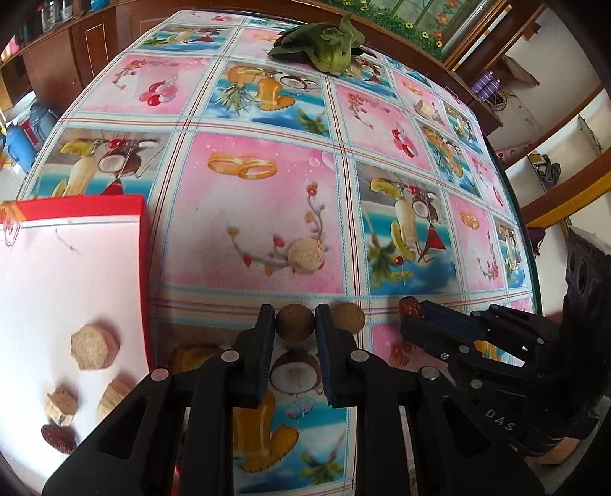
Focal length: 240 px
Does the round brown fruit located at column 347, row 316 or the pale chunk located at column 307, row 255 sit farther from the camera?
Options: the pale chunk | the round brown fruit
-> the pale chunk
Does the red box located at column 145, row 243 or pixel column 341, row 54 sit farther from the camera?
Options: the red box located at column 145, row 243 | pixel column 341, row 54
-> pixel column 341, row 54
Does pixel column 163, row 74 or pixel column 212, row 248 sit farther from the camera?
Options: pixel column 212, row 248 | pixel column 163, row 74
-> pixel column 163, row 74
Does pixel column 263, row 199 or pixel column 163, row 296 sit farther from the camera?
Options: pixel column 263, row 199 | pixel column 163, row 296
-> pixel column 263, row 199
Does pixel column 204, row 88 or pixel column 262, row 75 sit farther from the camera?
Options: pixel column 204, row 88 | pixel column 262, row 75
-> pixel column 262, row 75
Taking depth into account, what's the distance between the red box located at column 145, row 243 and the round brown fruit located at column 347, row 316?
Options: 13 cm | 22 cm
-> 13 cm
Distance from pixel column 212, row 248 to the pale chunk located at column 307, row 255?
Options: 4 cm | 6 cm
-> 6 cm
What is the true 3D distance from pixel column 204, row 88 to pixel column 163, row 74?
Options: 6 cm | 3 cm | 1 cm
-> 6 cm
